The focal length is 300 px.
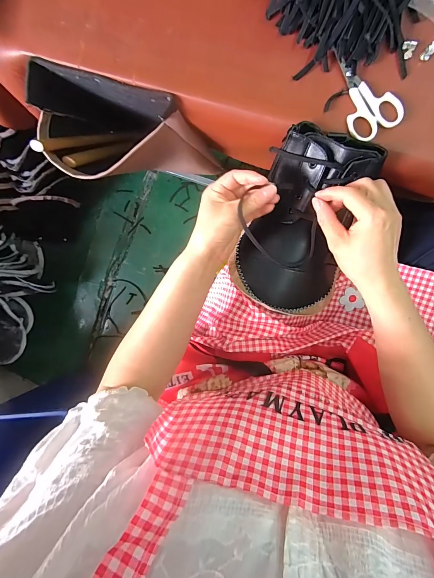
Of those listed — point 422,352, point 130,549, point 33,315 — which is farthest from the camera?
point 33,315

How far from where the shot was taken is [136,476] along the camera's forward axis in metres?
0.227

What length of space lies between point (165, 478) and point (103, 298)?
1051 millimetres

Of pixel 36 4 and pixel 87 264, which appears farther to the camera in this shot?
pixel 87 264

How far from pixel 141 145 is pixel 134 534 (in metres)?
0.448

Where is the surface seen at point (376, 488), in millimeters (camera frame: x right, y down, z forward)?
(111, 137, 208)

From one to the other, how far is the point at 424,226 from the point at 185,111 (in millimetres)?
409

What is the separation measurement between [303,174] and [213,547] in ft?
1.156

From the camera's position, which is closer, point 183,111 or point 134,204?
point 183,111

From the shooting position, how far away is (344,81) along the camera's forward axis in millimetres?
337

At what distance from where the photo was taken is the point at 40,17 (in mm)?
403

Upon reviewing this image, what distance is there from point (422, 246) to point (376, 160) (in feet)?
0.623

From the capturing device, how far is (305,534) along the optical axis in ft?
0.648

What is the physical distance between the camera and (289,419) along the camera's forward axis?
0.263 metres

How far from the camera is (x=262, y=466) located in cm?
22.8

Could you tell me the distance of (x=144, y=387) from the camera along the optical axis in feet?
1.228

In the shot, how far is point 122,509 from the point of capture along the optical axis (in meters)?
0.211

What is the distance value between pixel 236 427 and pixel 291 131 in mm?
311

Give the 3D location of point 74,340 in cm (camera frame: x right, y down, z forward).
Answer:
(-54.4, 19.4, 124.2)

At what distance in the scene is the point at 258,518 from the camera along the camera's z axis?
0.200 meters

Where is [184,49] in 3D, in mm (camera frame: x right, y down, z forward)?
(-39, -302, 373)

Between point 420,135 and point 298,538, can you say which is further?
point 420,135

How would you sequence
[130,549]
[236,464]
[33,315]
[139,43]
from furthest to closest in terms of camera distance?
[33,315], [139,43], [236,464], [130,549]
